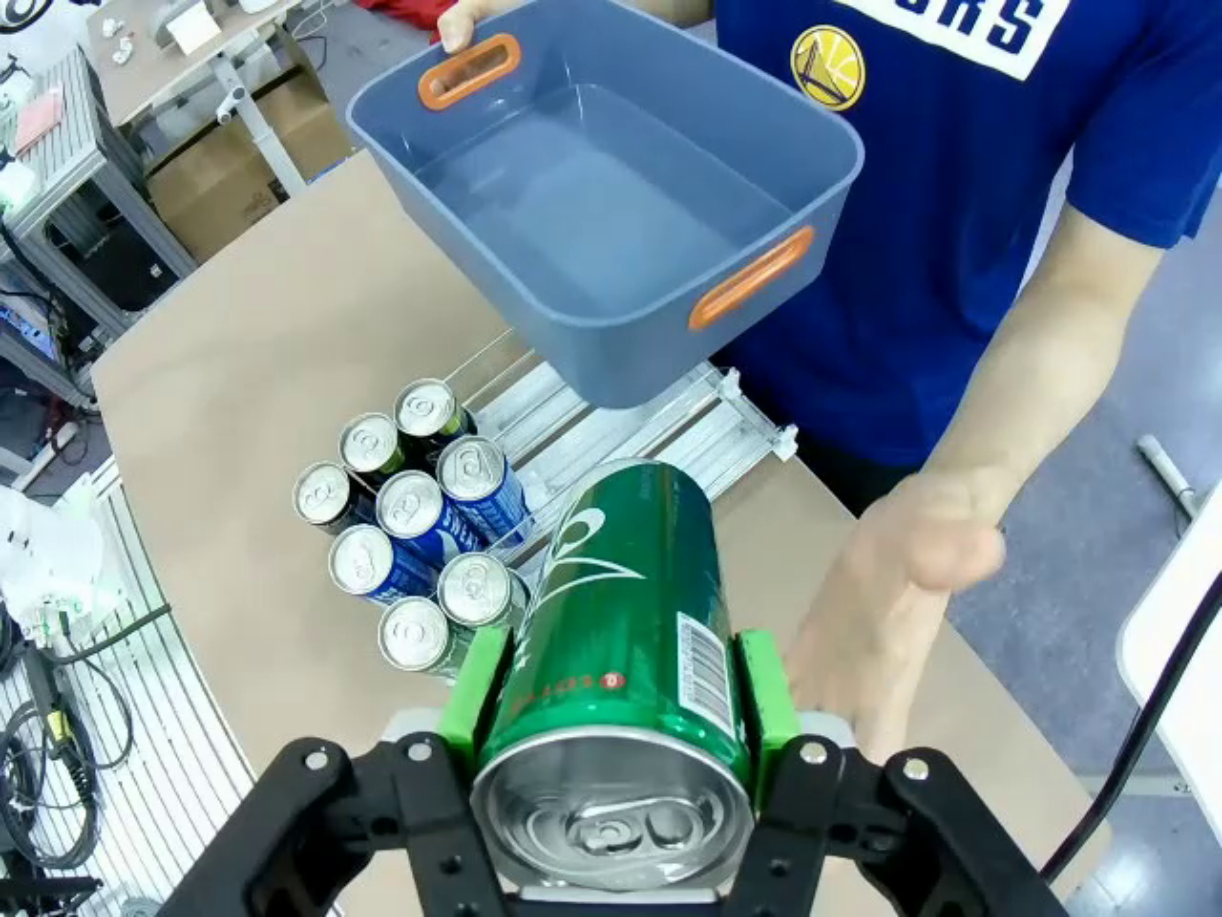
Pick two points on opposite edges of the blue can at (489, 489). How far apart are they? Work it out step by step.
Real size ~ 4.8 cm
Endpoints: (463, 513), (512, 470)
Size in pixels = sqrt((512 - 463)**2 + (513 - 470)**2) = 65 px
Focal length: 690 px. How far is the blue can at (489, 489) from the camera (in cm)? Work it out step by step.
Depth = focal length * real size / size in pixels = 690 * 4.8 / 65 = 51.0 cm
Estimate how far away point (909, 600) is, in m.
0.266
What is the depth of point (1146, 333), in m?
1.624
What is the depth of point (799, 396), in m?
0.667
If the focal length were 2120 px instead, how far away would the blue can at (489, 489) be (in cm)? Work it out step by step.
Depth = focal length * real size / size in pixels = 2120 * 4.8 / 65 = 156.6 cm
